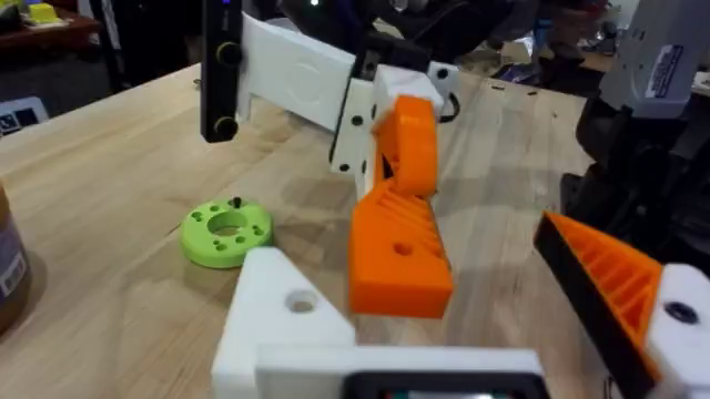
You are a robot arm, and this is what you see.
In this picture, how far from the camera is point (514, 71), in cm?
Around 103.2 cm
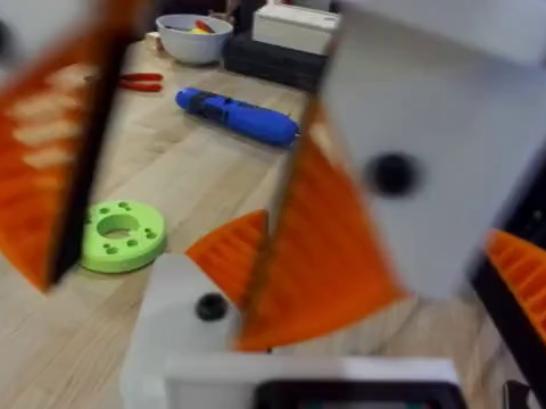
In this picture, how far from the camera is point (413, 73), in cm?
Around 7.5 cm
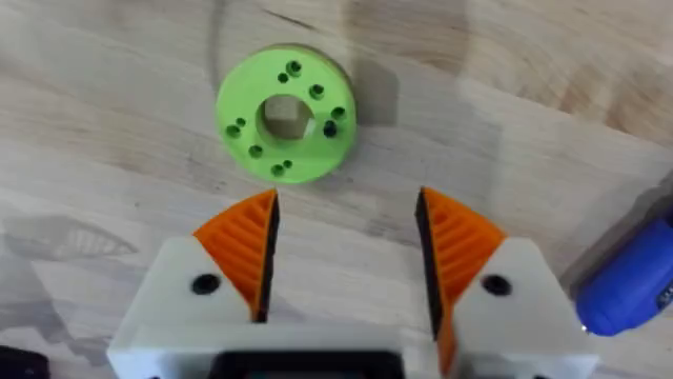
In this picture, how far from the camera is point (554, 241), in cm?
Around 30.7 cm
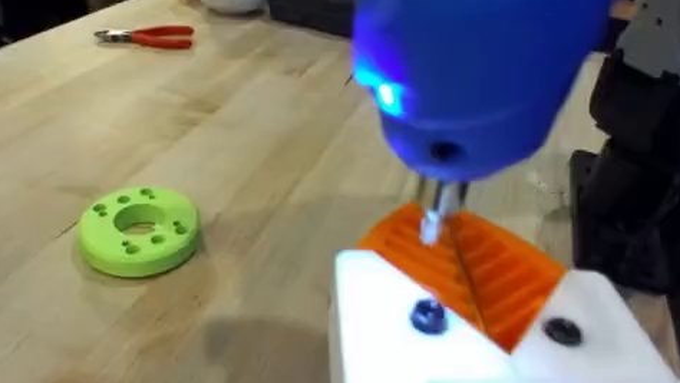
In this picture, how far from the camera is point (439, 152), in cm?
Around 10.3 cm
